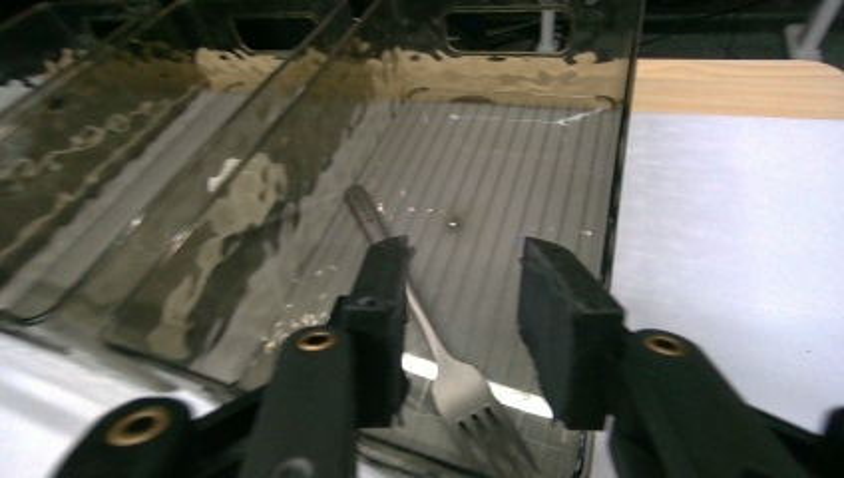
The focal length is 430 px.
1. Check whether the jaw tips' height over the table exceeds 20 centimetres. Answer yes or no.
No
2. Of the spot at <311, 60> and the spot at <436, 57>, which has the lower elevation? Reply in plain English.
The spot at <436, 57> is lower.
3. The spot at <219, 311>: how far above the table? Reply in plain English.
It's 3.4 centimetres up.
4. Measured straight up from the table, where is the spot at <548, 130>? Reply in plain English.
Its height is 0.0 centimetres.
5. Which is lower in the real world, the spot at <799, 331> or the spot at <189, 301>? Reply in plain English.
The spot at <799, 331> is lower.
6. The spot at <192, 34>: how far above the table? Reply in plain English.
It's 4.5 centimetres up.
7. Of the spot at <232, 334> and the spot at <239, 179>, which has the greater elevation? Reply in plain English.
It's the spot at <239, 179>.
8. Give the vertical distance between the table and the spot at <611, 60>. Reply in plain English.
It's 2.4 centimetres up.
